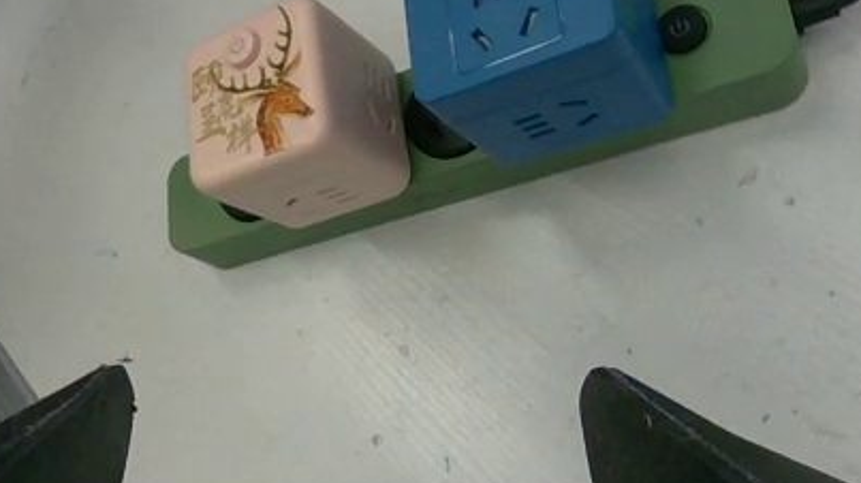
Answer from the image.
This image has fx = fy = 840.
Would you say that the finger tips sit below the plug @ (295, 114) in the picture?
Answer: Yes
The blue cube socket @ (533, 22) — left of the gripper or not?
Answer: No
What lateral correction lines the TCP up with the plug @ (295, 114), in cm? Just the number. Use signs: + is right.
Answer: -2.0
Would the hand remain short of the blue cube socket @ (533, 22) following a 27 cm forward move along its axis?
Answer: No
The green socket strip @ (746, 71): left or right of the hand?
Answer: right
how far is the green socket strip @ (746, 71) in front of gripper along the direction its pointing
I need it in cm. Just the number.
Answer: 12.8
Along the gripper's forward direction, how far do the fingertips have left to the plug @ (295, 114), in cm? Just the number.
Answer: 12.5
